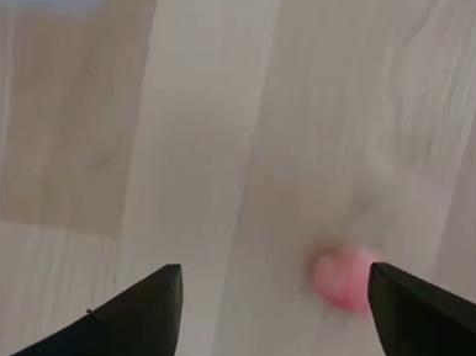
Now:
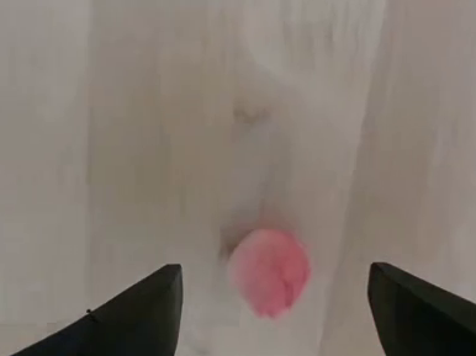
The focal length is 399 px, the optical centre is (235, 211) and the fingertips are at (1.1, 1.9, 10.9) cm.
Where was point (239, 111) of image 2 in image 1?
[355, 196]
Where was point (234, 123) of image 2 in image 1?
[351, 204]
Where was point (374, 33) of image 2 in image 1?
[461, 148]
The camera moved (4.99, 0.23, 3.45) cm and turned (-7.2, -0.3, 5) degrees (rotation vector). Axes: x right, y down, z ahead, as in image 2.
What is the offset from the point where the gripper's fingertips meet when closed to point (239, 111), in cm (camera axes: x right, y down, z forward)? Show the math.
Same point in image 1: (355, 196)
Lens distortion: small
With the camera's turn undone = (355, 196) rotated by (7.2, 0.3, -5) degrees = (355, 135)
Disparity in x = 355 - 239 = 116 px
Pixels from centre = 355 - 235 = 120 px
Depth = (focal length · move right - pixels from centre · move ahead) / disparity = (399 · 4.99 - 120 · 3.45) / 116 = (1991.01 - 414) / 116 = 1577.01 / 116 = 13.6 cm
Right of the camera = (x - centre x) · depth / focal length = (239 - 235) · 13.6 / 399 = 0.1 cm
Down from the camera = (y - centre y) · depth / focal length = (111 - 211) · 13.6 / 399 = -3.4 cm
From the fingertips = (right, down, depth) - fingertips = (0.1, -3.4, 13.6) - (1.1, 1.9, 10.9) = (-1.0, -5.3, 2.7) cm
Between the fingers? no
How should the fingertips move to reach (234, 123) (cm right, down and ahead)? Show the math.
Same point in image 1: (351, 204)
Lens distortion: small
With the camera's turn undone = (351, 204) rotated by (7.2, 0.3, -5) degrees = (351, 143)
Disparity in x = 351 - 234 = 117 px
Pixels from centre = 351 - 235 = 116 px
Depth = (focal length · move right - pixels from centre · move ahead) / disparity = (399 · 4.99 - 116 · 3.45) / 117 = (1991.01 - 400.2) / 117 = 1590.81 / 117 = 13.6 cm
Right of the camera = (x - centre x) · depth / focal length = (234 - 235) · 13.6 / 399 = 0.0 cm
Down from the camera = (y - centre y) · depth / focal length = (123 - 211) · 13.6 / 399 = -3.0 cm
From the fingertips = (right, down, depth) - fingertips = (0.0, -3.0, 13.6) - (1.1, 1.9, 10.9) = (-1.1, -4.9, 2.7) cm
Between the fingers? no
